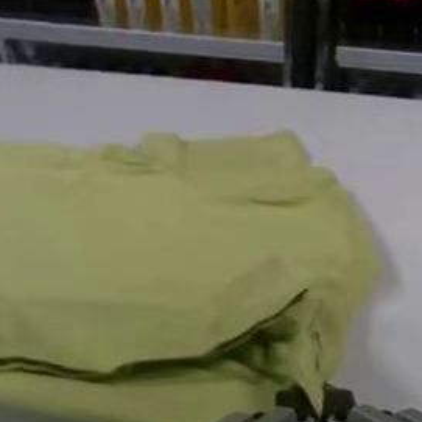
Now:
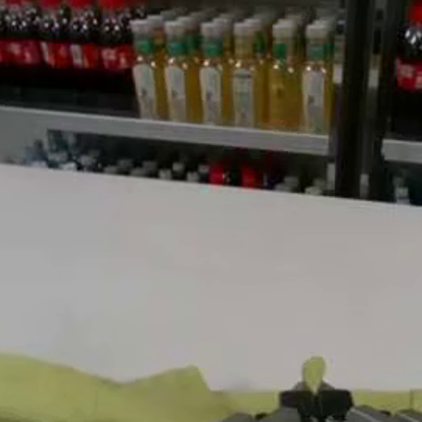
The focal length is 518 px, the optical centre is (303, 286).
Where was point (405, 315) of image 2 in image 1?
[332, 172]
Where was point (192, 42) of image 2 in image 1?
out of view
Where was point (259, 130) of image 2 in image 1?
[218, 37]
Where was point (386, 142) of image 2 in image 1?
[340, 49]
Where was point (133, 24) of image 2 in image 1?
out of view
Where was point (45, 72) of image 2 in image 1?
out of view
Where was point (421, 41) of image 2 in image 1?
out of view
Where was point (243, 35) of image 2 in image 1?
out of view
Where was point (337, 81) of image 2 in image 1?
out of view
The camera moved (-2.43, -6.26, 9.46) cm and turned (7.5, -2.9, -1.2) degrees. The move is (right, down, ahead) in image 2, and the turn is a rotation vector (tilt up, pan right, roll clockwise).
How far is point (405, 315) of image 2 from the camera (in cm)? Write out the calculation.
In image 1: (332, 172)
Lens distortion: small
Without the rotation = (332, 172) rotated by (-7.5, 2.9, 1.2) degrees = (359, 242)
Disparity in y = 242 - 315 = -73 px
Pixels from centre = 242 - 286 = -44 px
Depth = (focal length * move down - pixels from centre * move ahead) / disparity = (518 * (-6.26) - (-44) * 9.46) / (-73) = (-3242.68 - (-416.24)) / (-73) = -2826.44 / (-73) = 38.7 cm
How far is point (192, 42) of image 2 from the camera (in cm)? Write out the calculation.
In image 1: out of view, so can't triangulate
Estimated depth ≈ 104.6 cm
